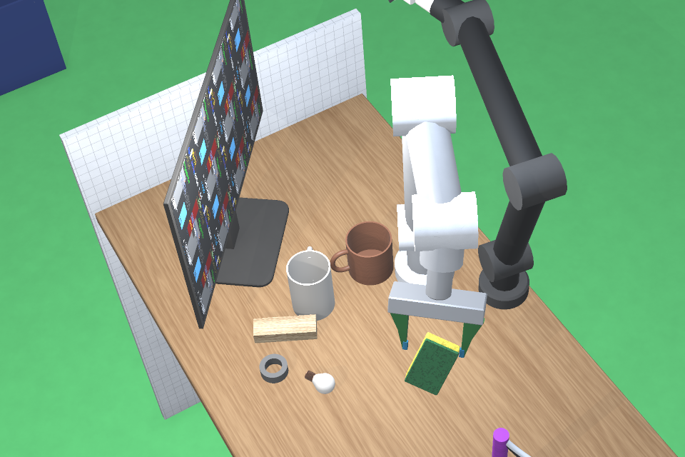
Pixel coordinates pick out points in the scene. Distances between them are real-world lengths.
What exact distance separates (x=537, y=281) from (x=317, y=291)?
126.6 cm

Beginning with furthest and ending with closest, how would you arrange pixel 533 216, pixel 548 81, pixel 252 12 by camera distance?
1. pixel 252 12
2. pixel 548 81
3. pixel 533 216

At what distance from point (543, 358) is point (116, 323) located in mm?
1522

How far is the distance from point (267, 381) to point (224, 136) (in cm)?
45.5

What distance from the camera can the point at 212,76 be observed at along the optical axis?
6.624 feet

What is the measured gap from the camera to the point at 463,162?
355.0cm

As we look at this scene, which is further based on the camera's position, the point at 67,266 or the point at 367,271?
the point at 67,266

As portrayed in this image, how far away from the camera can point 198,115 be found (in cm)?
195.0

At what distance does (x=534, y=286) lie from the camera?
3232 millimetres

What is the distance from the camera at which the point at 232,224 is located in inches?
89.56

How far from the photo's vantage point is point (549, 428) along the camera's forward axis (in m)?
2.011

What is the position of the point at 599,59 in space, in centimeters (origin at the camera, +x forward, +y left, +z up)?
(379.9, -84.6, 55.5)

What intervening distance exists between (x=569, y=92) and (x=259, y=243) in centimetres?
172.8

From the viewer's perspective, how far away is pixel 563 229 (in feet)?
11.008

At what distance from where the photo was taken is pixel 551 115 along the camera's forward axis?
3.652 meters

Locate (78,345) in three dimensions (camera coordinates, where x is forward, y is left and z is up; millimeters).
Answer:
(3212, 733, -324)

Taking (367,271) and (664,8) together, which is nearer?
(367,271)
